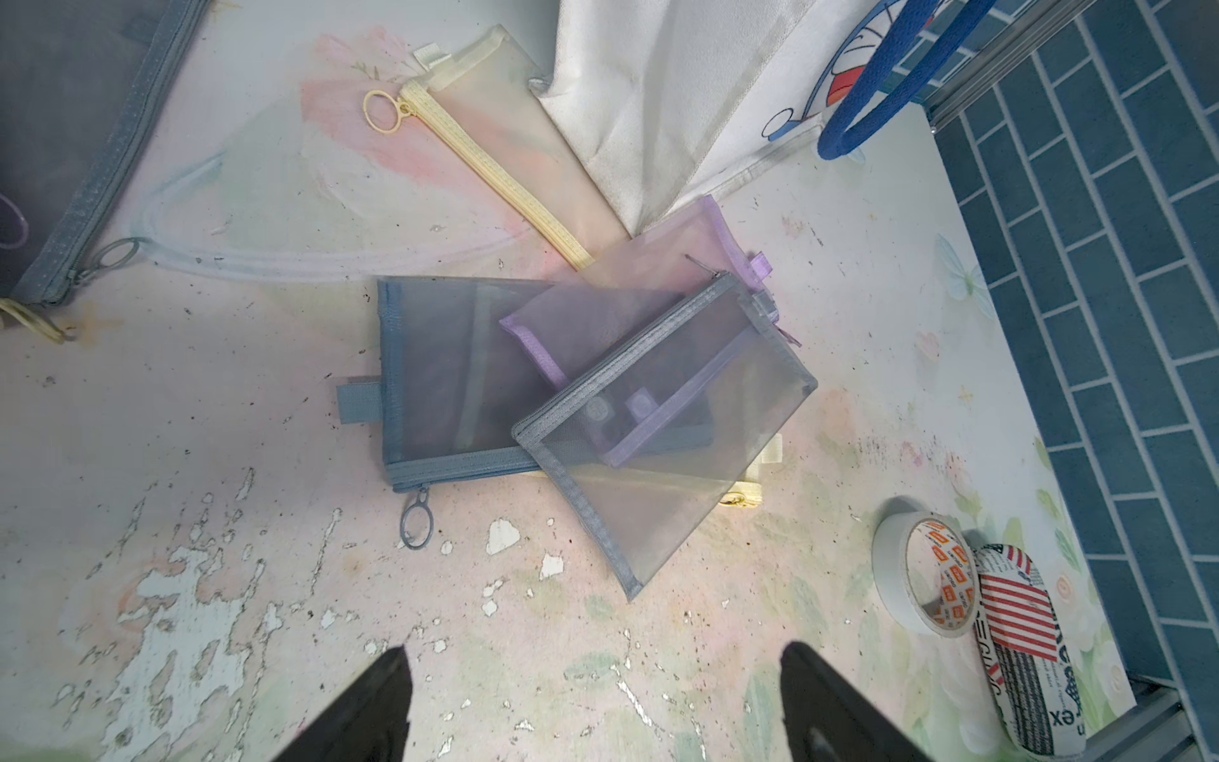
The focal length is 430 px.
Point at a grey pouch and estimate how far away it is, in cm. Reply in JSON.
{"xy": [640, 477], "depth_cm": 28.7}
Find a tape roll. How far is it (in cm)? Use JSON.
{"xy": [908, 533], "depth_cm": 34.9}
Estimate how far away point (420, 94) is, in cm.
30.7
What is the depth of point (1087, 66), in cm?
51.7
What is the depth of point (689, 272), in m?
0.359
